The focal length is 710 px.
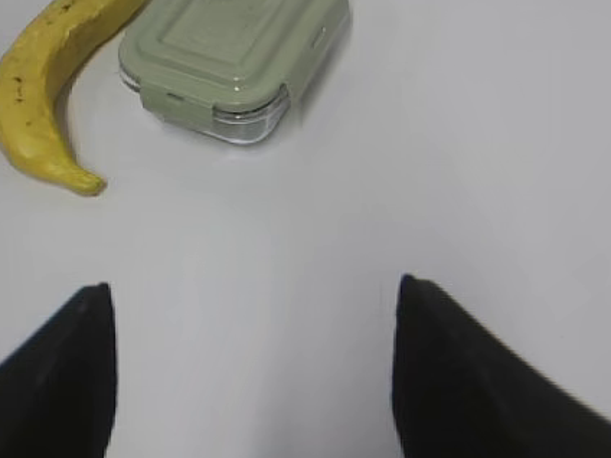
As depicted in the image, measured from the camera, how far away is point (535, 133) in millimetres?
430

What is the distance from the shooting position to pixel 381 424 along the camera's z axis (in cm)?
34.0

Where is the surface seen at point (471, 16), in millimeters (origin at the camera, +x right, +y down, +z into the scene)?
(113, -145, 483)

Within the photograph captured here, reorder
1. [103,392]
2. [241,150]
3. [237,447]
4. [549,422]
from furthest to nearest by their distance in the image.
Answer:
[241,150] > [237,447] > [103,392] > [549,422]

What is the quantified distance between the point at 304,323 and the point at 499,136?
0.17 meters

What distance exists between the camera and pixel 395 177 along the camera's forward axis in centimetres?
41.3

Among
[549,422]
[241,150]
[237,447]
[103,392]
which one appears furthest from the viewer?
[241,150]

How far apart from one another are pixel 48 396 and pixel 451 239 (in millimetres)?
326

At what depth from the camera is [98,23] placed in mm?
449

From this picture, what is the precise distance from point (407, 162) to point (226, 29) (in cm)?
13.0

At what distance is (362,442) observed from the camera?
1.102ft

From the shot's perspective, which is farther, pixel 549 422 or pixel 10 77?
pixel 10 77

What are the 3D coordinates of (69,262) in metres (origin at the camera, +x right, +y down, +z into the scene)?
(-0.129, 0.019, 0.383)

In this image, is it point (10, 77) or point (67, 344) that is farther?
point (10, 77)

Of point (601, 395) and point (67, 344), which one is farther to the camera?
point (601, 395)

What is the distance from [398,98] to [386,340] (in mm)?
162

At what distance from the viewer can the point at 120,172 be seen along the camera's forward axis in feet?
1.36

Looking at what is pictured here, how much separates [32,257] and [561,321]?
0.28 meters

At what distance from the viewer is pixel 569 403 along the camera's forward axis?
87mm

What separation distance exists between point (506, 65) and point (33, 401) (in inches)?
16.85

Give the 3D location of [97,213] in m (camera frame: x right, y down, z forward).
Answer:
(-0.120, -0.009, 0.400)

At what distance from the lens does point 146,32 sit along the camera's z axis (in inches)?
15.46

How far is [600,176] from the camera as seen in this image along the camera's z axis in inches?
16.28
